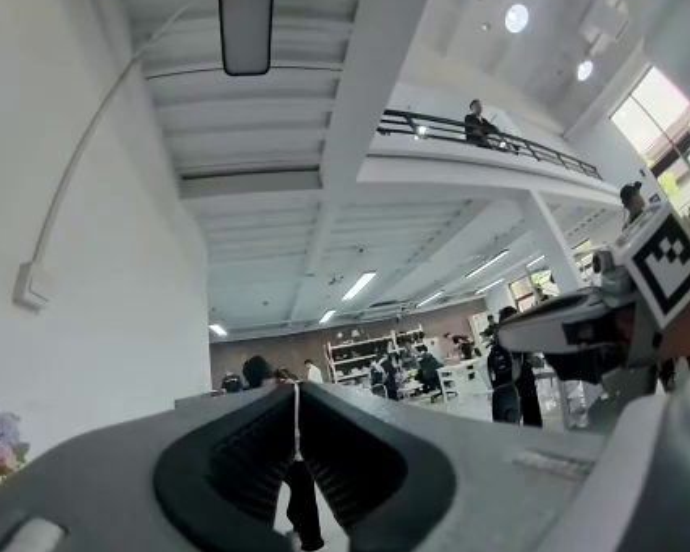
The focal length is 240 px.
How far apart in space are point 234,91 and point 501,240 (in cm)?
505.1

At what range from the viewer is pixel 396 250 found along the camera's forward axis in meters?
3.976

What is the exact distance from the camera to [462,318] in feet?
19.726

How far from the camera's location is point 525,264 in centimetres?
558.3

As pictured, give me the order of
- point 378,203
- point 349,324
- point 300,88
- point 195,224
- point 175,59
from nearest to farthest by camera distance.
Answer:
point 175,59 < point 300,88 < point 195,224 < point 378,203 < point 349,324

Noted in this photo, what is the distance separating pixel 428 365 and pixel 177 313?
5.385 meters

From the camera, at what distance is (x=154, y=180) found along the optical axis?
42.19 inches

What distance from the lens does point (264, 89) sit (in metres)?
1.167

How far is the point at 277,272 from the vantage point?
363.4 cm

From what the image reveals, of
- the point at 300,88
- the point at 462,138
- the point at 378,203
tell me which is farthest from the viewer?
the point at 462,138

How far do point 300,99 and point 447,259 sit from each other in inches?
159.47

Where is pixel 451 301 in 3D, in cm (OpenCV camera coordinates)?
(266.5, 65.4, 605.8)

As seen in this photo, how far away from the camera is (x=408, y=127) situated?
9.201ft

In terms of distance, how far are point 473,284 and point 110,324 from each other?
21.486ft

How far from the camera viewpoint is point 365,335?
18.369 ft

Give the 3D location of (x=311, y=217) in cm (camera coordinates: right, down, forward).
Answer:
(-35.0, -63.3, 257.8)

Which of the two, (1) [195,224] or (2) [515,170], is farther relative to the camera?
(2) [515,170]

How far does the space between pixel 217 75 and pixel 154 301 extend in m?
1.300

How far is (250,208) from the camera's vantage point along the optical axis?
2.129 metres

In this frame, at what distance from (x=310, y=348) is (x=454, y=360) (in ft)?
11.136

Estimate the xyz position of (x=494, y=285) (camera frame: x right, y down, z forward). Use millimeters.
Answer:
(3944, 276, 6136)

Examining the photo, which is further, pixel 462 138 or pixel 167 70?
pixel 462 138
